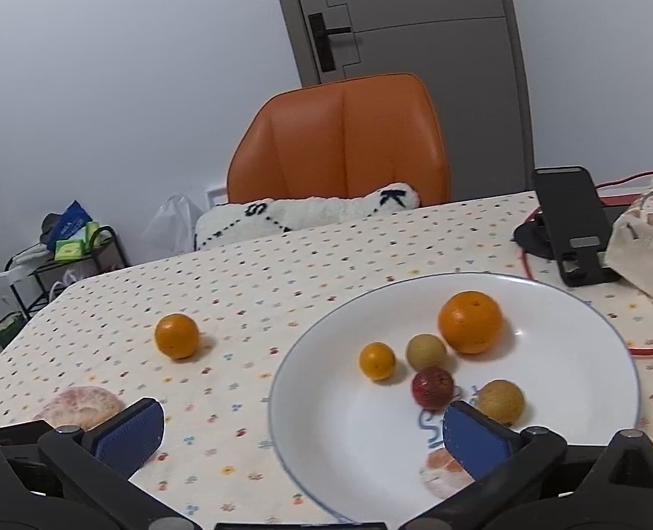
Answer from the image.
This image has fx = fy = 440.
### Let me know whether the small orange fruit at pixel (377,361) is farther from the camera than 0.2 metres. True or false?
True

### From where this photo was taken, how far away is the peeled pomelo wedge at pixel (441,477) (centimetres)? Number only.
18.3

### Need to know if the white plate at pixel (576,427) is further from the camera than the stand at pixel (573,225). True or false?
False

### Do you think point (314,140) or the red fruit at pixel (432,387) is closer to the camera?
red fruit at pixel (432,387)

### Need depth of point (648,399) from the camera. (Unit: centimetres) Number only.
20.3

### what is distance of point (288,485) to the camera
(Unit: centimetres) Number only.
22.1

